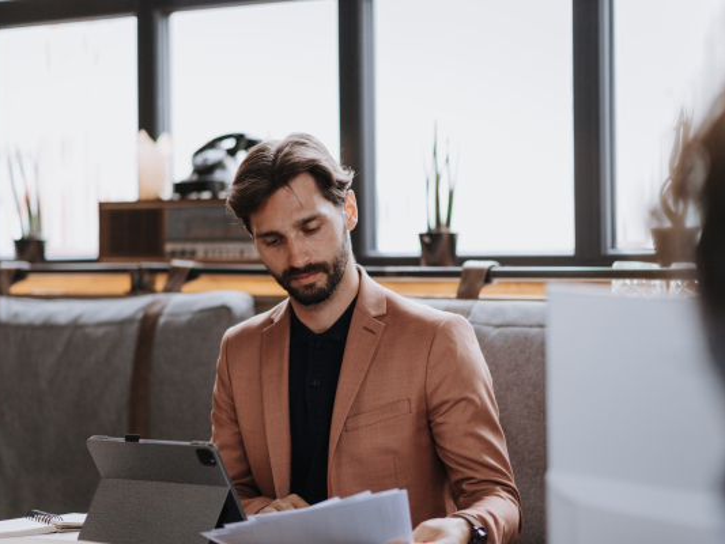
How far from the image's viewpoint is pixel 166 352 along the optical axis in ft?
7.86

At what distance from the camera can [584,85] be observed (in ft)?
8.42

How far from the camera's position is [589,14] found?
2.55 meters

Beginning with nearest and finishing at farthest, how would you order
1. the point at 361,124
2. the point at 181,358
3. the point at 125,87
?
the point at 181,358, the point at 361,124, the point at 125,87

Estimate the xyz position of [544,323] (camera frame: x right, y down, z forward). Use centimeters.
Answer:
(48, 13, 195)

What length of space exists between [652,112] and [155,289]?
6.31ft

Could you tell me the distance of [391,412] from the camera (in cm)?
152

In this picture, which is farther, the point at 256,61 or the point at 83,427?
the point at 256,61

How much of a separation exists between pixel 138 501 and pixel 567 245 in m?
1.90

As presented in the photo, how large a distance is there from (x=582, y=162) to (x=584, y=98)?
221mm

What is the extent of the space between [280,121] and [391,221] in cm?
67

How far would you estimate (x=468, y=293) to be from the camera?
224cm

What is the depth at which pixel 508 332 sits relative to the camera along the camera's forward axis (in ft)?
6.45

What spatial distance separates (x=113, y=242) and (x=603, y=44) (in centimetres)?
207

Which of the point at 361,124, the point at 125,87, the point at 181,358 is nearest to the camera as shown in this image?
the point at 181,358

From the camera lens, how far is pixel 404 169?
293 centimetres

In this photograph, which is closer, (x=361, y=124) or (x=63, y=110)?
(x=361, y=124)

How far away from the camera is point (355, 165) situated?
2.97 m

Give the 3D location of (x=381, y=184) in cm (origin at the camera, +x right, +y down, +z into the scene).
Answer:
(8, -36, 299)

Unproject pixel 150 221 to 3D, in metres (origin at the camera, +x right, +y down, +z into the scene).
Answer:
(-0.87, -0.21, 3.00)

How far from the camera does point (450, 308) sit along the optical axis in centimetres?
213

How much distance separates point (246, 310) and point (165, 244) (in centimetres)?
74

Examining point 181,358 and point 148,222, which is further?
point 148,222
